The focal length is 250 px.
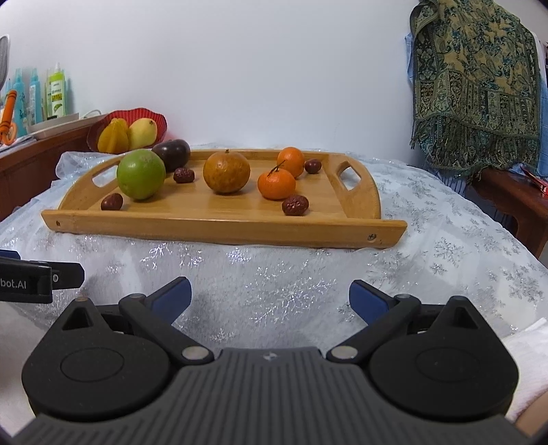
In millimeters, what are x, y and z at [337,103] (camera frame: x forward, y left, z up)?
(654, -187, 327)

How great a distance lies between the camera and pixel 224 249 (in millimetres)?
206

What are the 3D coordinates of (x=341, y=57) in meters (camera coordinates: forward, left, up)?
(0.591, -0.195, 0.451)

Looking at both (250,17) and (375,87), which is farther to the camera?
(375,87)

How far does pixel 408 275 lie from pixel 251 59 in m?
0.666

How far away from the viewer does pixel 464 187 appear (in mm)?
552

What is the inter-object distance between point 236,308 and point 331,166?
0.274m

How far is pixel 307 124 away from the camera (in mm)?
687

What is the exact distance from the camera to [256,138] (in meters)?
0.710

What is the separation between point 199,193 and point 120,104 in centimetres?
63.2

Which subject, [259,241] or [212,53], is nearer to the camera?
[259,241]

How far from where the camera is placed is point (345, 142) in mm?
706

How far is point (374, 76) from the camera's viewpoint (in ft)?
1.999

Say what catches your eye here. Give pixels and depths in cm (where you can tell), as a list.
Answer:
- brownish-orange round fruit (227, 172): 26.7 cm
- red scalloped bowl (151, 115)
- large round green fruit (141, 174): 24.8 cm
- patterned green-gold shawl (476, 86)
- dark purple round fruit (173, 154): 35.3 cm
- small stemmed tangerine (276, 184): 26.4 cm

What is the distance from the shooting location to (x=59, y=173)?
39.3 centimetres

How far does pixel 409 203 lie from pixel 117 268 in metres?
0.345

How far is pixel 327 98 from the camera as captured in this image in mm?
649

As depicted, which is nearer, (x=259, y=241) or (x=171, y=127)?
(x=259, y=241)
